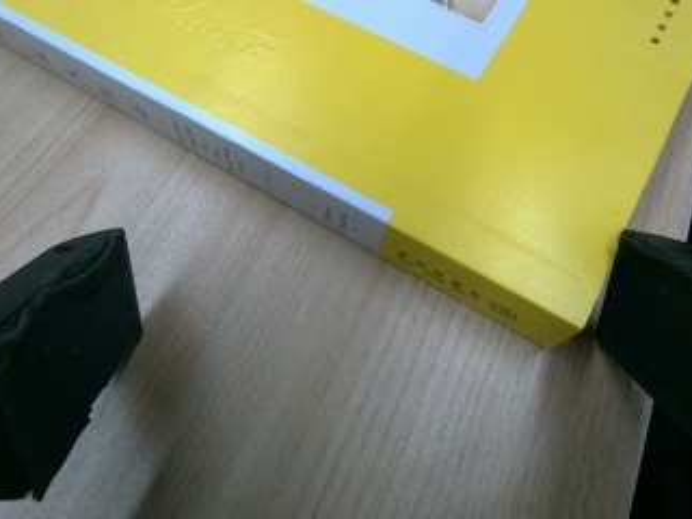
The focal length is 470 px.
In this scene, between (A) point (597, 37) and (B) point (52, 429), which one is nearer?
(B) point (52, 429)

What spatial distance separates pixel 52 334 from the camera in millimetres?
60

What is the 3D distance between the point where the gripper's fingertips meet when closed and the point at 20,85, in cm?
10.2

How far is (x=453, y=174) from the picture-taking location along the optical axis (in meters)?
0.09

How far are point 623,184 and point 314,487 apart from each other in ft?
0.26

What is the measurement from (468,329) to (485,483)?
0.03m

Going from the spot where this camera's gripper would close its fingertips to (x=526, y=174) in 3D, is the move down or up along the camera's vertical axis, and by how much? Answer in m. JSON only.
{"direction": "up", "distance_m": 0.017}

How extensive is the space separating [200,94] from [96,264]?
47 mm

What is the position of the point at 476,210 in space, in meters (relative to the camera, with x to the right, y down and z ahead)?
(0.023, -0.008, 0.083)

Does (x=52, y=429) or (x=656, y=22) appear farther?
(x=656, y=22)

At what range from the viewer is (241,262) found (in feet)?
0.33

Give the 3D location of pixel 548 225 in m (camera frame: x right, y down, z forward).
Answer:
(0.035, -0.006, 0.082)

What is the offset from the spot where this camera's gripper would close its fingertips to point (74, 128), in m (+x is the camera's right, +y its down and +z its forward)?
(-0.074, -0.034, 0.001)

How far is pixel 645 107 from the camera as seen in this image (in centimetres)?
9.1

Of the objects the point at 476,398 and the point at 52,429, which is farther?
the point at 476,398

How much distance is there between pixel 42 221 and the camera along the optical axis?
103 millimetres

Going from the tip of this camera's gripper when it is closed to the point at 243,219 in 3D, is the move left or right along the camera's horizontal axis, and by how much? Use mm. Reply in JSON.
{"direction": "left", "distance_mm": 30}

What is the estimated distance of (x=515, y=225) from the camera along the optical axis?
82mm

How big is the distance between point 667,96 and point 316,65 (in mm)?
69

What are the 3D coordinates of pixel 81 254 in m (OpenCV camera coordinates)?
(-0.040, -0.001, 0.070)

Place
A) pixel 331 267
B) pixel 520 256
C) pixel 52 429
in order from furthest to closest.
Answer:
1. pixel 331 267
2. pixel 520 256
3. pixel 52 429

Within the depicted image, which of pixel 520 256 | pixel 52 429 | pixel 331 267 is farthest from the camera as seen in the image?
pixel 331 267

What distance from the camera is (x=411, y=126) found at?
88 mm

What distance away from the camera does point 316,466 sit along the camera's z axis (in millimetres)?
86

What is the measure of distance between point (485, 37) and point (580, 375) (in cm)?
7.1

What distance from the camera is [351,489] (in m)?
0.09

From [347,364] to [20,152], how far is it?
92mm
